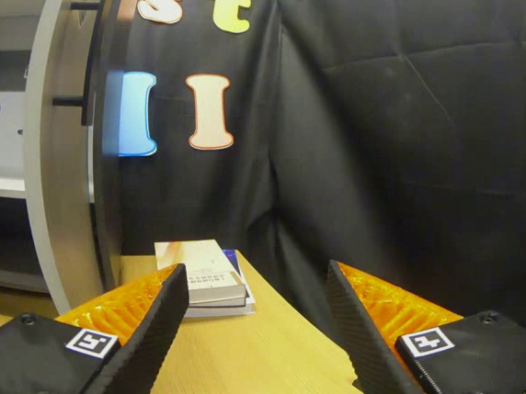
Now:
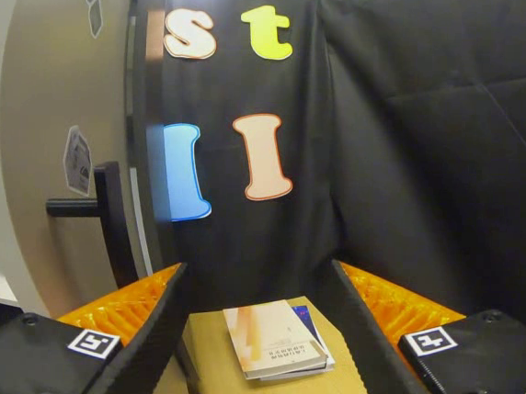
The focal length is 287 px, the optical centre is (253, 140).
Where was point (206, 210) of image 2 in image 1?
[151, 149]
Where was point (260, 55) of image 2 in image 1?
[220, 27]
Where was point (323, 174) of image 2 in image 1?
[263, 137]
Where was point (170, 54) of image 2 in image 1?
[140, 16]
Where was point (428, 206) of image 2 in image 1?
[354, 162]
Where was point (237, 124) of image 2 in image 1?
[190, 80]
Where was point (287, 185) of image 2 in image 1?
[228, 139]
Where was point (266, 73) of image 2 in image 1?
[223, 43]
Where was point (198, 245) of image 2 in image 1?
[140, 181]
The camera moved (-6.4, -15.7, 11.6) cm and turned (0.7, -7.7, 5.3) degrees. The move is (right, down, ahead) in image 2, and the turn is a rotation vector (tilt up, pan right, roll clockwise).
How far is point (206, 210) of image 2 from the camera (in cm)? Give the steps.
In image 1: (151, 149)
Lens distortion: too large to triangulate
Estimated depth ≈ 76.6 cm
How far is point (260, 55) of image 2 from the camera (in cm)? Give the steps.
In image 1: (220, 27)
Lens distortion: too large to triangulate
Estimated depth ≈ 99.6 cm
